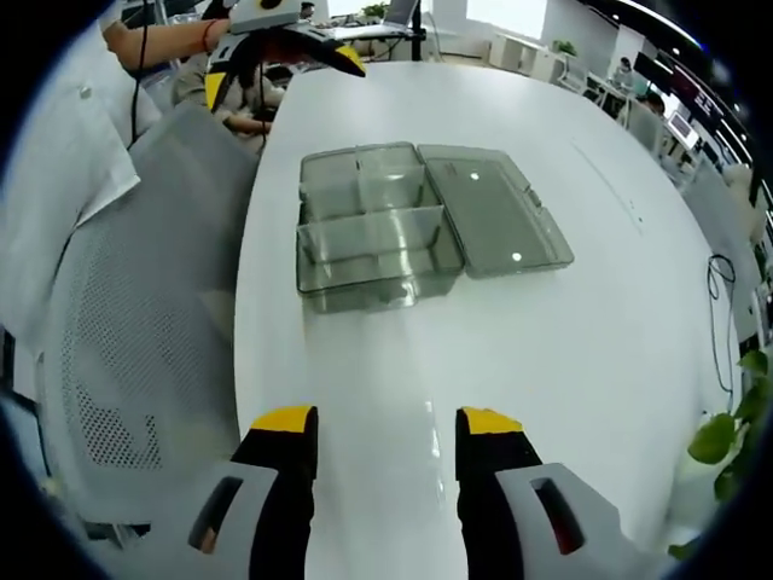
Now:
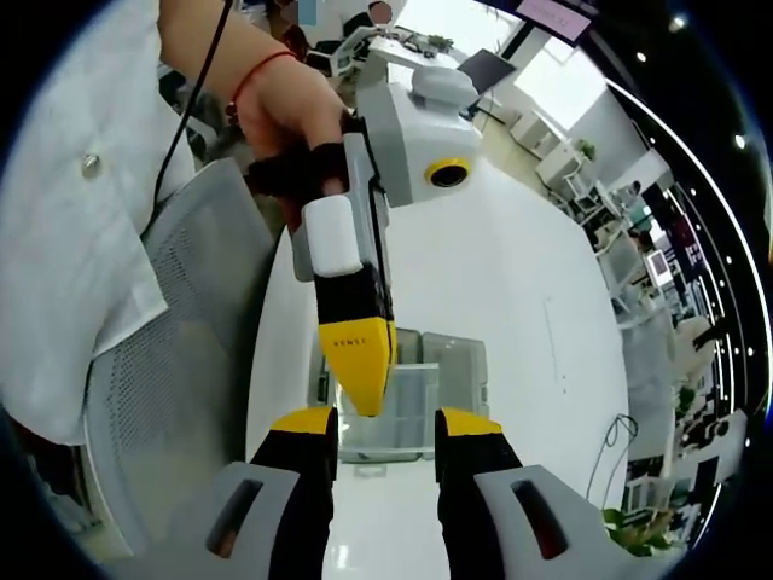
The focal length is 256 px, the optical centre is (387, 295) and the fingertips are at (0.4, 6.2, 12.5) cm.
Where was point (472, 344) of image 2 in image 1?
[491, 154]
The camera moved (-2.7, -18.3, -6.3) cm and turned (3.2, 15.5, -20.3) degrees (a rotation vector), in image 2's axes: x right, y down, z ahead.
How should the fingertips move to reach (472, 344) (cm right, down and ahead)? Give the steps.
Match in image 1: (491, 154)
Lens distortion: too large to triangulate
Estimated depth ≈ 35.8 cm
Right of the camera ≈ 12.6 cm
Down from the camera ≈ 7.3 cm
From the fingertips = (right, down, depth) − fingertips = (12.6, 7.3, 35.8) − (0.4, 6.2, 12.5) = (12.2, 1.1, 23.3) cm
Is that point where the fingertips would close? no
